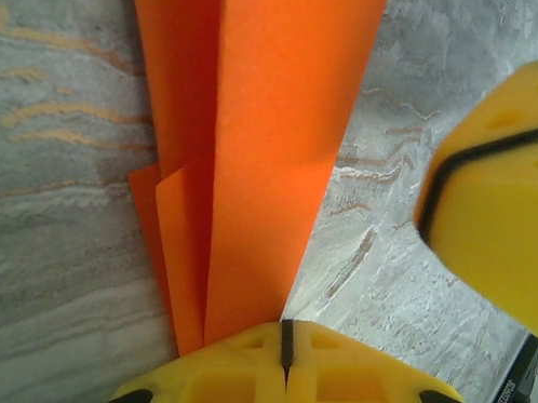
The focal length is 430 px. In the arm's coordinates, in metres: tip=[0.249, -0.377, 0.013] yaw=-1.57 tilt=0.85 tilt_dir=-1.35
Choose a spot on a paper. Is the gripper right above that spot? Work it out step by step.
Paper: pixel (263, 90)
Going straight down, the gripper lands at: (271, 339)
Offset right in the picture ≈ -0.016 m
Offset up in the picture ≈ 0.056 m
Picture right, in the arm's axes = (cos(yaw), sin(yaw)) = (cos(-1.57), sin(-1.57)) = (0.001, -1.000)
Picture up, in the arm's axes = (-sin(yaw), cos(yaw)) = (1.000, 0.001)
Move = offset right * picture right + offset up * picture up = -0.016 * (0.001, -1.000) + 0.056 * (1.000, 0.001) = (0.056, 0.016) m
New position = tip + move = (0.249, -0.377) + (0.056, 0.016) = (0.305, -0.361) m
Length of the move = sqrt(0.056^2 + 0.016^2) = 0.058 m
Lined up (within 0.02 m)? 0.058 >= 0.02, so no
